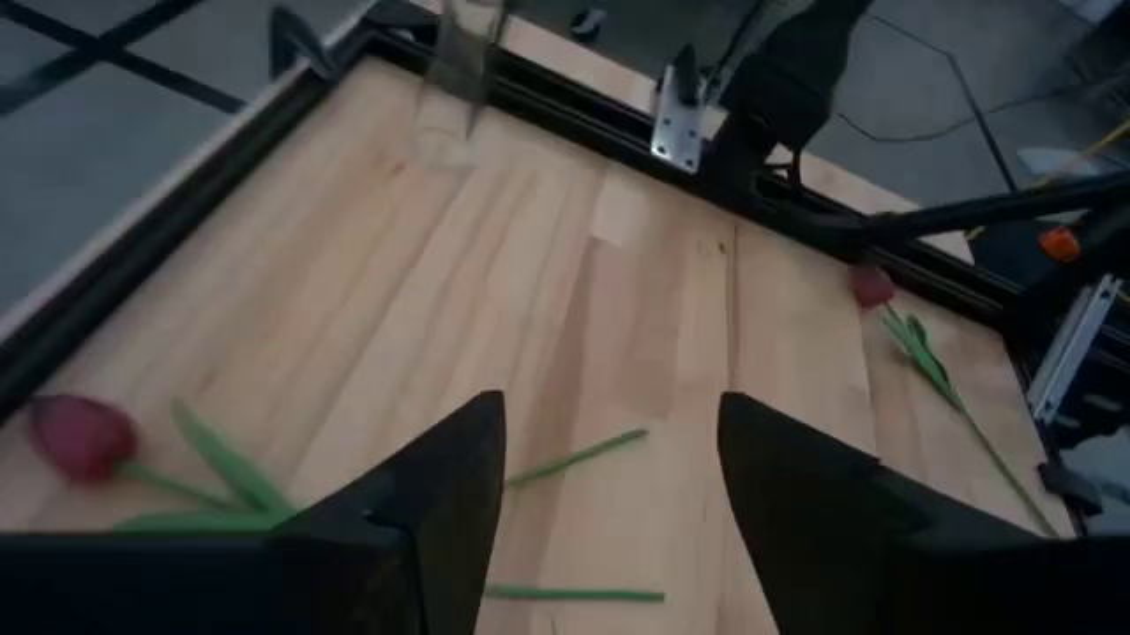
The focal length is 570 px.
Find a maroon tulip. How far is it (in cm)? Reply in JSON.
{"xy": [80, 434], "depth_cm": 25.9}
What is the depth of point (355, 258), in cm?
39.7
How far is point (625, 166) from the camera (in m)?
0.567
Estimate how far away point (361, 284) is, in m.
0.386
